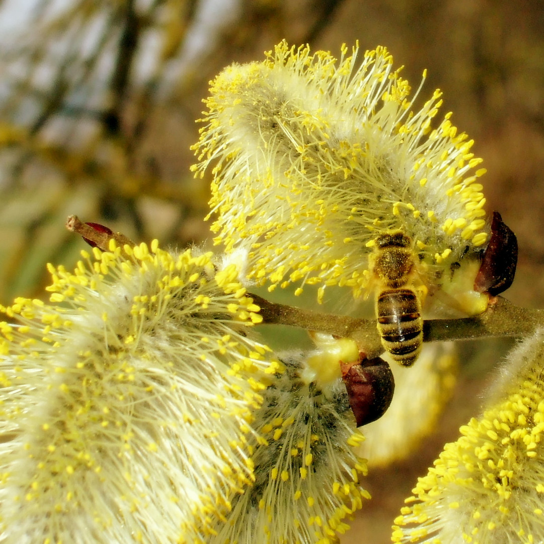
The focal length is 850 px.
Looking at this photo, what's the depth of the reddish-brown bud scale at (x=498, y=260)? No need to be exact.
From the viewpoint of this photo, the reddish-brown bud scale at (x=498, y=260) is 8 centimetres away.

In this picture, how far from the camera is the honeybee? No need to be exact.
Relative to the camera, the honeybee sits at a depth of 8 centimetres.

